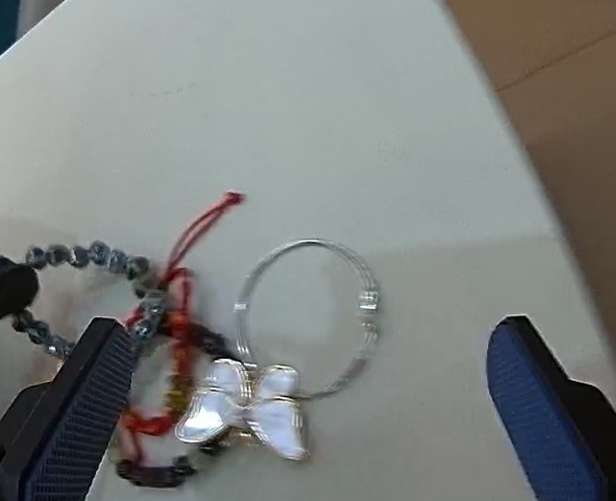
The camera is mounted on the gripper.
| pixel (12, 339) depth from viewpoint | 25.7 cm |
| farther target (pixel (44, 162), pixel (305, 77)) | pixel (44, 162) |
| pixel (262, 372) z-depth | 18.8 cm |
| lens-to-pixel (366, 186) distance | 18.5 cm |
